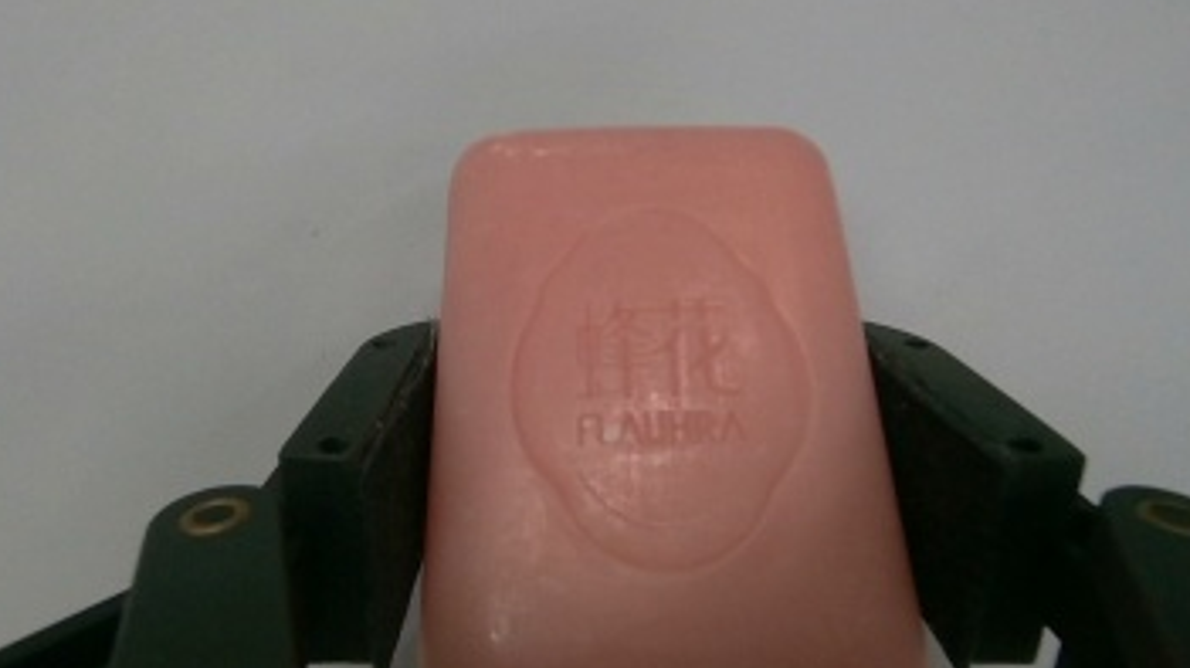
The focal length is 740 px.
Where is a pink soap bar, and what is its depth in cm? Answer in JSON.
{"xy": [669, 578], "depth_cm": 6.6}
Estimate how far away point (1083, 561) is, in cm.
6.2
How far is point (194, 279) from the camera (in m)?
0.123
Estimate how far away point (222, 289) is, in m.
0.122
